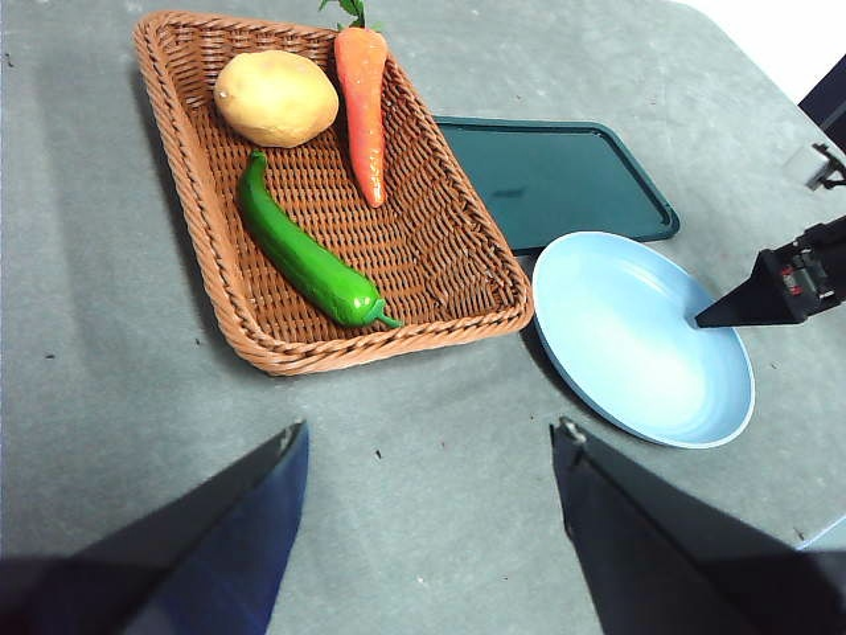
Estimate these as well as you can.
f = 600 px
[request] What would the camera-frame (x right, y down, z forward) coordinates of the carrot be, in mm, if you shifted the origin to the gripper's fingertips?
[reply] (-55, -233, 328)
[request] With axes x right, y down, z forward, give the vector in mm that goes from the camera to the tan potato.
[reply] (-105, -148, 400)
[request] If the gripper's fingertips are the origin and the axes are the camera's (x right, y down, z forward), what are the glossy dark-green pepper's coordinates in mm?
[reply] (-55, -45, 229)
